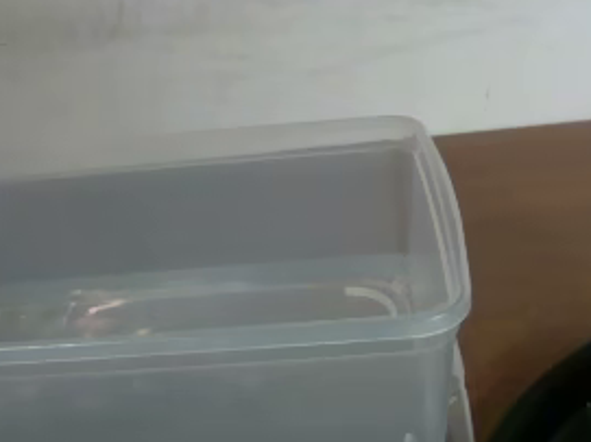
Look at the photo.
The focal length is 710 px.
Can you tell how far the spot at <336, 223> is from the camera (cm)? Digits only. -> 42.1
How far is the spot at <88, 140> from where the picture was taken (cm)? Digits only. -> 63.3
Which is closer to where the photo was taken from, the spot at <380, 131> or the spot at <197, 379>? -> spot at <197, 379>
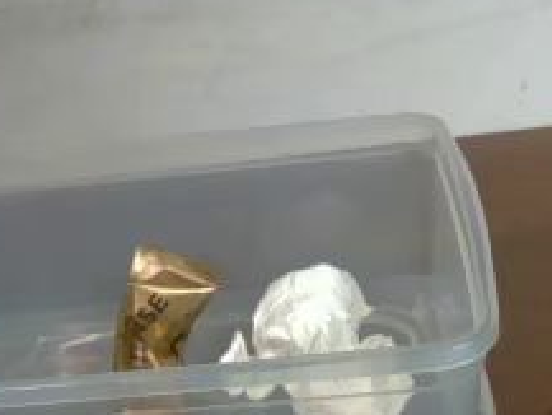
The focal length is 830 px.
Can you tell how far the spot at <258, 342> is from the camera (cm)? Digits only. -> 36.5
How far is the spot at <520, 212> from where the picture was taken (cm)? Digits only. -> 50.7
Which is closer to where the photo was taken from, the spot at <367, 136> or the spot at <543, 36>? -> spot at <367, 136>
